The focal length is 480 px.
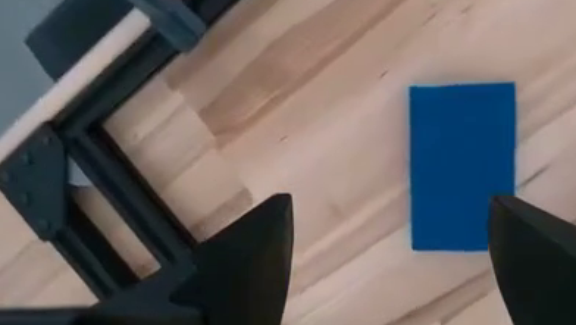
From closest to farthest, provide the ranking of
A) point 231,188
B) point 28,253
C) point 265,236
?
1. point 265,236
2. point 231,188
3. point 28,253

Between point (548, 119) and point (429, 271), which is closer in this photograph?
point (548, 119)

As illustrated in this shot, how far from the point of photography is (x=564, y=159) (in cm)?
27.4

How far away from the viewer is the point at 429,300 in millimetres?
314

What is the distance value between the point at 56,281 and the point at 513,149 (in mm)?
324

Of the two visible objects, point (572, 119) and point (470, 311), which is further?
point (470, 311)

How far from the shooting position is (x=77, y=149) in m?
0.329

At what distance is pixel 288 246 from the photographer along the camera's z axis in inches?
3.99

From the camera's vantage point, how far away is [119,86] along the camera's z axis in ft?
1.046

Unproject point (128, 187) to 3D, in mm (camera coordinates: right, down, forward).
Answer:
(-105, 16, 335)

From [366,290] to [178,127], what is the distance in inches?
6.57

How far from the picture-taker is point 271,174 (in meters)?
0.321

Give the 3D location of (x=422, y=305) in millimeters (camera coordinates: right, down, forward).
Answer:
(91, 96, 316)

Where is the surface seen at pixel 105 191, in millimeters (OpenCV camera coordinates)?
(-118, 19, 330)

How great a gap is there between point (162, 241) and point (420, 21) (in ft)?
0.729

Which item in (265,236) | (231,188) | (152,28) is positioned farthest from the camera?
(231,188)

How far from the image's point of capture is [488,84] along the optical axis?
0.875 ft

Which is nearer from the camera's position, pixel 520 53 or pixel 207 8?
pixel 520 53

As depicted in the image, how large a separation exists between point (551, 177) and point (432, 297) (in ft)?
0.363

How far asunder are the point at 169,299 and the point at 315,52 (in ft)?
0.821

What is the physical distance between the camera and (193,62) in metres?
0.316

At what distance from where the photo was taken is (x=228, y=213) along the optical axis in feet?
1.093

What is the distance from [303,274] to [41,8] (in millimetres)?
1220
